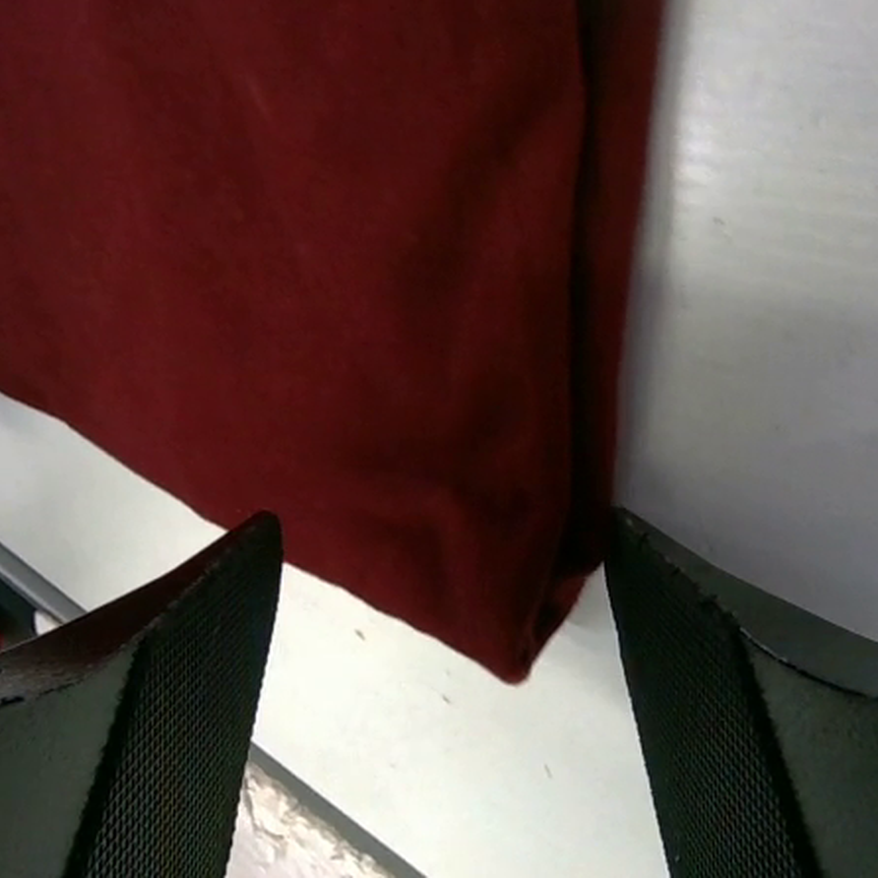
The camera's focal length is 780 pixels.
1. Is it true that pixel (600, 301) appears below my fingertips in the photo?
No
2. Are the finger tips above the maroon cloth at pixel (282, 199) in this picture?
No
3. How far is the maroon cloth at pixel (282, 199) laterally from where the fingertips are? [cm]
Left 3 cm
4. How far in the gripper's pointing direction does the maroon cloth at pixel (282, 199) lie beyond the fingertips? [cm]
5 cm
